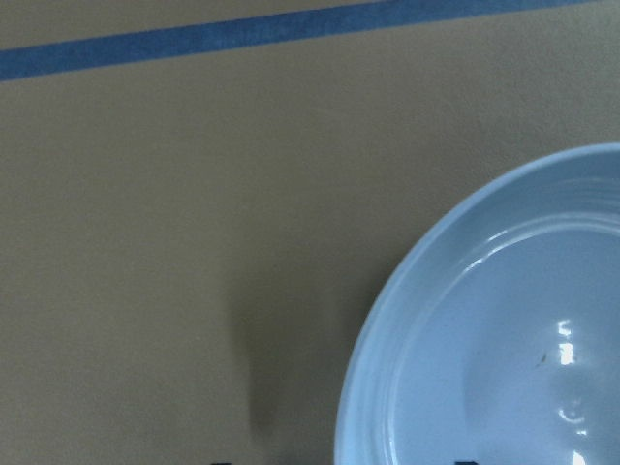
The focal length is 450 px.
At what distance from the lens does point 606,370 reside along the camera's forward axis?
0.553 feet

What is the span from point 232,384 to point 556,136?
6.02 inches

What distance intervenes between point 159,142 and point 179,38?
0.118 feet

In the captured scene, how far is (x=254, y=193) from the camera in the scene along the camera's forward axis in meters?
0.16

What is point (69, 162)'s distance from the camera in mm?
150

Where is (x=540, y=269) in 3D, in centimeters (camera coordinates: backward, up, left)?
(-16.4, -1.3, -8.4)

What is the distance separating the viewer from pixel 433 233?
14.8 cm

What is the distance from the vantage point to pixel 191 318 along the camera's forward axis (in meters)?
0.16

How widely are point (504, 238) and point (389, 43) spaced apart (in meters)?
0.08

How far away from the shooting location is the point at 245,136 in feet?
0.52

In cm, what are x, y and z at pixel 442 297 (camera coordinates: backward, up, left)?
(-16.0, -2.2, -4.7)

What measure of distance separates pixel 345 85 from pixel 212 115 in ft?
0.16

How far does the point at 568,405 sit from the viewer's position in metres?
0.17

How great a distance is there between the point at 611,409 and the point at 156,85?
0.666 ft

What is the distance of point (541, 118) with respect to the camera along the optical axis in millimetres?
172

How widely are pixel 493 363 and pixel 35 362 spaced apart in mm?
160

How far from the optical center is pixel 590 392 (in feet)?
0.56

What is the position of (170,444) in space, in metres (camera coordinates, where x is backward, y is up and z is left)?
(-0.159, -0.074, 0.049)
